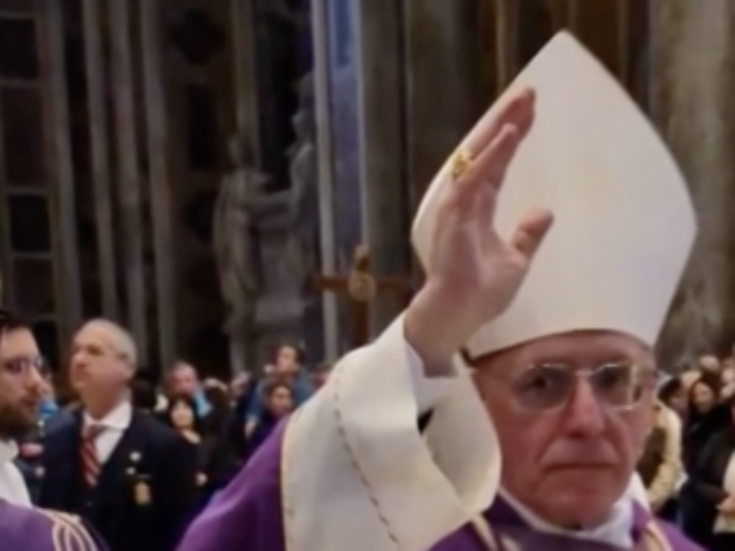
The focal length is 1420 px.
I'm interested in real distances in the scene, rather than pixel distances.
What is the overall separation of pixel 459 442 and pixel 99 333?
3824mm

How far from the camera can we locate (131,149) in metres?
17.9

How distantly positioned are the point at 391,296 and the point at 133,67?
736 cm

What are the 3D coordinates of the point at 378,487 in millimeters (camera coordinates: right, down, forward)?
(13, 248, 1657)

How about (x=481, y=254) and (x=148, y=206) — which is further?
(x=148, y=206)

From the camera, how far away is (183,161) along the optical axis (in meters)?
17.7

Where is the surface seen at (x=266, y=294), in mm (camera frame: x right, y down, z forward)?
(-1173, 225, 16609)

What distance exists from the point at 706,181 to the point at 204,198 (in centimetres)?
949

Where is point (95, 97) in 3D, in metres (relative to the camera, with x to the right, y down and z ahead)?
(-3.52, -2.30, 18.52)

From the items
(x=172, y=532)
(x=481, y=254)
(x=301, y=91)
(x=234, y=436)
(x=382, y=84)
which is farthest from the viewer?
(x=301, y=91)

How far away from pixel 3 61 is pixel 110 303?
12.1 feet

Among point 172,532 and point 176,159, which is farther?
point 176,159

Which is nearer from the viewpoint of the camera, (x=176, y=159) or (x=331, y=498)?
(x=331, y=498)

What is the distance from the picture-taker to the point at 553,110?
1.99m

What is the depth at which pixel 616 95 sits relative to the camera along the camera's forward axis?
2.02m

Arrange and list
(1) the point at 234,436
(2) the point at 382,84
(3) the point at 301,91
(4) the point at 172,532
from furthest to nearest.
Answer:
(3) the point at 301,91 > (2) the point at 382,84 > (1) the point at 234,436 > (4) the point at 172,532

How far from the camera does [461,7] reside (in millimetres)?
12609

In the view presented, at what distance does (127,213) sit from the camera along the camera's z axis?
18006 millimetres

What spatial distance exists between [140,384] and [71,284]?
36.4ft

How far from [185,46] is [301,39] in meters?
1.67

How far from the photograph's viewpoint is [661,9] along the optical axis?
938cm

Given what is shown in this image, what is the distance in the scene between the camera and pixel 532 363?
1.92 meters

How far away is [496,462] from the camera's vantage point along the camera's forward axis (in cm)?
174
